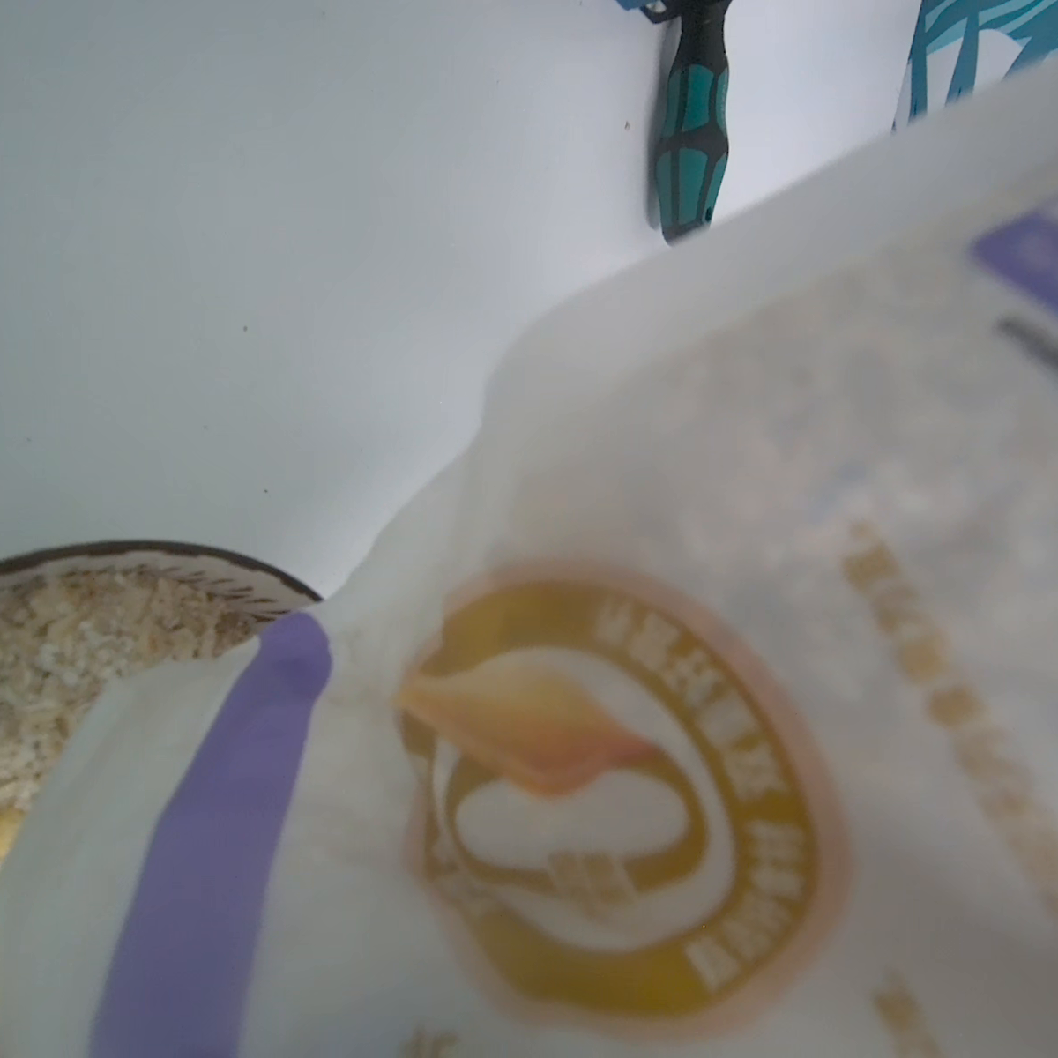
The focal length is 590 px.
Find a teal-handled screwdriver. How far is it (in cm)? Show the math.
Location: (687, 156)
Endpoints: (658, 121), (726, 121)
Size in the image = 726 - 658 = 68 px
Actual size ≈ 2.8 cm
Depth = focal length × actual size / size in the image = 590 × 2.8 / 68 = 24.3 cm
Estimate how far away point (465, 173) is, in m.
0.19
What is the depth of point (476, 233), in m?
0.20
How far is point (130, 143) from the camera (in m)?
0.13
